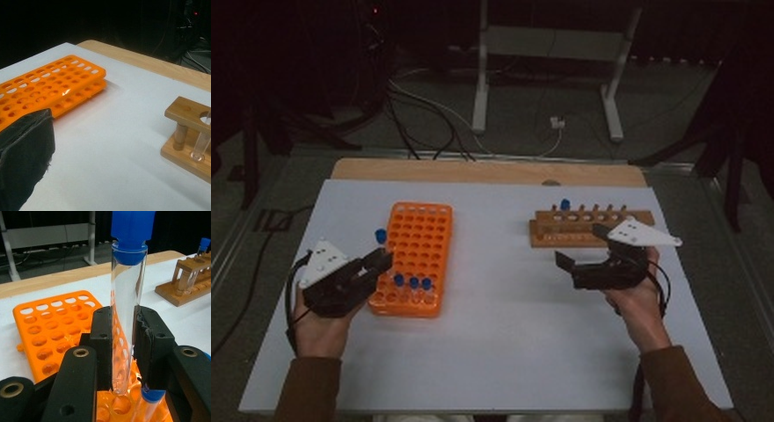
**Please tell me the depth of pixel 2,49 as seen from the camera. Use inches.**
44.7 inches

**Please tell me the depth of pixel 196,157 as seen from the camera. Use inches.**
9.1 inches

**Please tell me the depth of pixel 84,149 as seen from the camera. Use inches.**
11.6 inches

**Please tell me the depth of pixel 178,55 as seen from the camera. Use inches.**
68.1 inches

